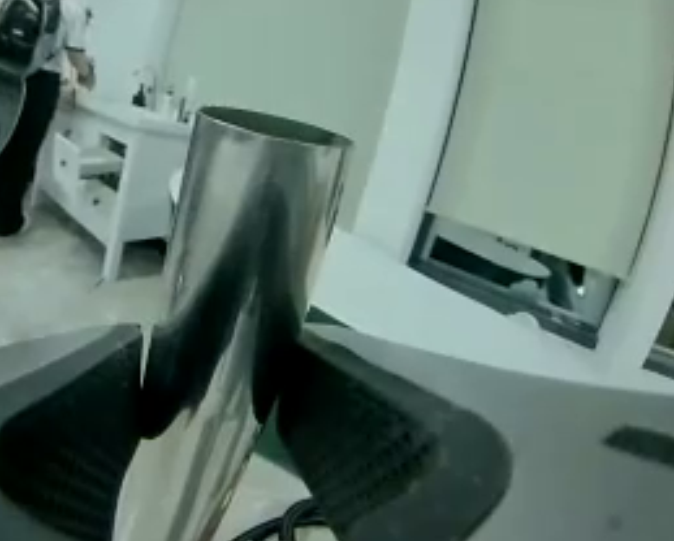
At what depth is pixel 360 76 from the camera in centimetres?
166.0

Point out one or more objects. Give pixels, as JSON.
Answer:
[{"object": "shiny metal wand", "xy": [227, 308]}]

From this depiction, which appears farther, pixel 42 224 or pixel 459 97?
pixel 42 224

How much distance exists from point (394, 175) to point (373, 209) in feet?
0.50

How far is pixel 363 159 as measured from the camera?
68.44 inches

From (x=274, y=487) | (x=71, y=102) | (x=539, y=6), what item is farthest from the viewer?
(x=71, y=102)

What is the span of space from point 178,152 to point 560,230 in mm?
1635

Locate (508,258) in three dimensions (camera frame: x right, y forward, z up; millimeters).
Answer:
(846, 2040, 28)

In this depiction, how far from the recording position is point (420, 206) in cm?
159.8

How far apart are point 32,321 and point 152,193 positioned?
0.78m

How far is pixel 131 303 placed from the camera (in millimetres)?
1587

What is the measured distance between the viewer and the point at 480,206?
159.8 centimetres

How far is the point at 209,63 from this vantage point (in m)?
1.95

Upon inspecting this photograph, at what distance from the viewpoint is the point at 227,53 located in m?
1.89

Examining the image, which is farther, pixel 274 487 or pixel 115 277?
pixel 115 277

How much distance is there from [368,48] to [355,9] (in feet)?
0.69

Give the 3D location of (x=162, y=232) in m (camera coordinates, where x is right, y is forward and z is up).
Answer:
(-0.844, 1.824, 0.154)

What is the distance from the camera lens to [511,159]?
1.51m
